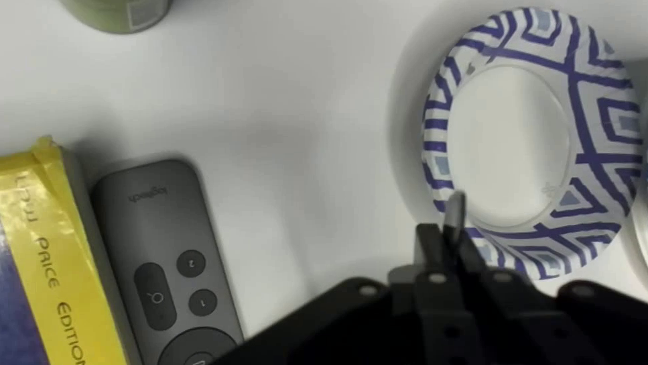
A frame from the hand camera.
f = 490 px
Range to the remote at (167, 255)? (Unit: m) Roughly 0.234 meters from the viewpoint.
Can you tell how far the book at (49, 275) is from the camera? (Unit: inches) Estimated at 7.3 inches.
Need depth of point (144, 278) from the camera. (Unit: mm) The camera is 230 millimeters from point (144, 278).
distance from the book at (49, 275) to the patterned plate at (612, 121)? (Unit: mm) 304 millimeters or so.
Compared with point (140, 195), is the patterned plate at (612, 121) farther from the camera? Yes.
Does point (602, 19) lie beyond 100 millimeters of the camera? Yes.
